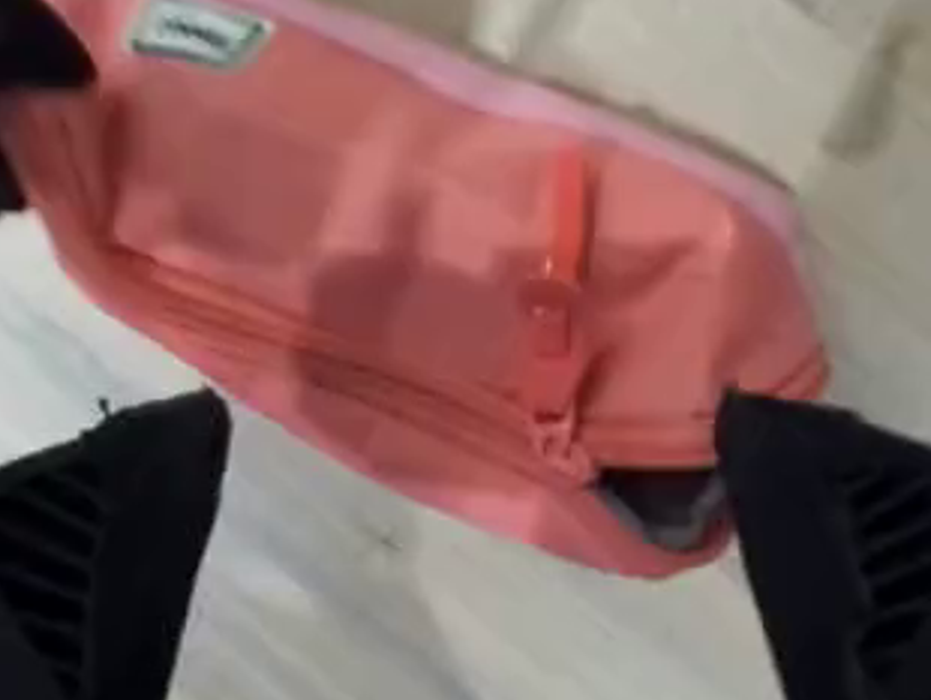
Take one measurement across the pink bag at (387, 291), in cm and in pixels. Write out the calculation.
True span ≈ 10.1 cm
Opposite edges: (322, 446), (482, 67)
Span in the image = √((482 − 322)² + (446 − 67)²) = 411 px
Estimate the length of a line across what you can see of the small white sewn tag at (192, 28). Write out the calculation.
True span ≈ 3.2 cm
Opposite edges: (139, 18), (263, 43)
Span in the image = √((263 − 139)² + (43 − 18)²) = 126 px
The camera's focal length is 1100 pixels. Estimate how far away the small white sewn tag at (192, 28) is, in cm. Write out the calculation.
Distance from the camera = focal length × true span / span in the image = 1100 × 3.2 / 126 = 27.9 cm
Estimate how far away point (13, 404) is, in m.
0.395
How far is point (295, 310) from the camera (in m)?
0.247
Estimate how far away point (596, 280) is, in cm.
23.1
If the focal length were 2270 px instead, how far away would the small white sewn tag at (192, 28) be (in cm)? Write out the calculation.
Distance from the camera = focal length × true span / span in the image = 2270 × 3.2 / 126 = 57.7 cm
